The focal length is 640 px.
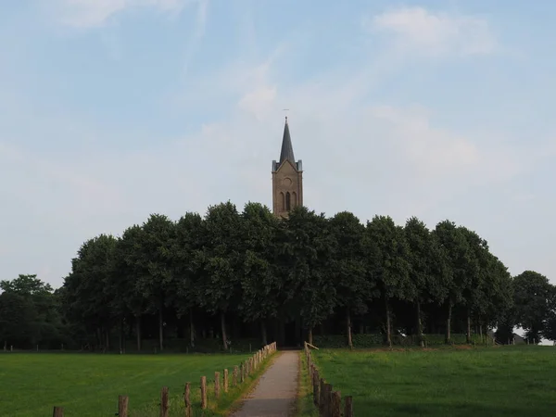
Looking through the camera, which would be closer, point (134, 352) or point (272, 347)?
point (272, 347)

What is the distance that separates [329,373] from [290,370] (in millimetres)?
3894

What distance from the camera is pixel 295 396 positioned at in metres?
25.1

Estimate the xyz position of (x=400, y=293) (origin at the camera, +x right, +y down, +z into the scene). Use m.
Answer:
(13.51, 9.33, 70.31)

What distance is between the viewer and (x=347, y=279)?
6956cm

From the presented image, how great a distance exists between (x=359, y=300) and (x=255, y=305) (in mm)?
11515

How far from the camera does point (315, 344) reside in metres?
75.3

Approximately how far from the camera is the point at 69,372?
42.1 metres

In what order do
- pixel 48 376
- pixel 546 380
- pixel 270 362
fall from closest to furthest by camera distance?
pixel 546 380 < pixel 48 376 < pixel 270 362

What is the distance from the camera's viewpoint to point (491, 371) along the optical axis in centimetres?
3566

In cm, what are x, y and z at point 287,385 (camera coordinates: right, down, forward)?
(45, 820, 2969)

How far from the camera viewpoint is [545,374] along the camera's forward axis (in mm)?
32875

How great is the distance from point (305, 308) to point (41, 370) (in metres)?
31.1

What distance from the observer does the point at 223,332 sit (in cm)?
7338

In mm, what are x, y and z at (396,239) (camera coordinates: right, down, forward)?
(13662, 3590, 73875)

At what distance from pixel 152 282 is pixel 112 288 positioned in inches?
330

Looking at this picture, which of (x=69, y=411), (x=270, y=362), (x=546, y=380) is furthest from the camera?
(x=270, y=362)

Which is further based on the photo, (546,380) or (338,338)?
(338,338)

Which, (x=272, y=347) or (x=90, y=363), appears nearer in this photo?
(x=90, y=363)

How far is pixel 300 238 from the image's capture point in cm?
7175

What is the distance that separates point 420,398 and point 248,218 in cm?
5249

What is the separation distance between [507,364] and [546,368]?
3.64m

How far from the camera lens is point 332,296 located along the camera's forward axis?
228 feet
